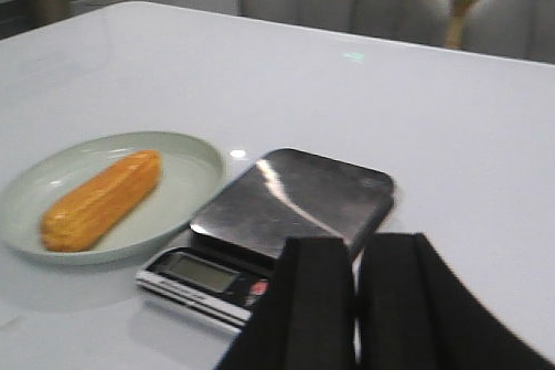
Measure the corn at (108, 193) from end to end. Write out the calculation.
True size ≈ 13.0 cm
Opposite edges: (47, 247), (156, 151)
Apparent size = √((156 - 47)² + (247 - 151)²) = 145 px
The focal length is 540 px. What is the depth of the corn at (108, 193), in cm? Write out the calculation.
Distance = focal length × true size / apparent size = 540 × 13.0 / 145 = 48.4 cm
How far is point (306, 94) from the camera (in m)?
0.746
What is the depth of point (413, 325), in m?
0.092
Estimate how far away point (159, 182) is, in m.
0.543
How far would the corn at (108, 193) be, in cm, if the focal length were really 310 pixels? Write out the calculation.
Distance = focal length × true size / apparent size = 310 × 13.0 / 145 = 27.8 cm
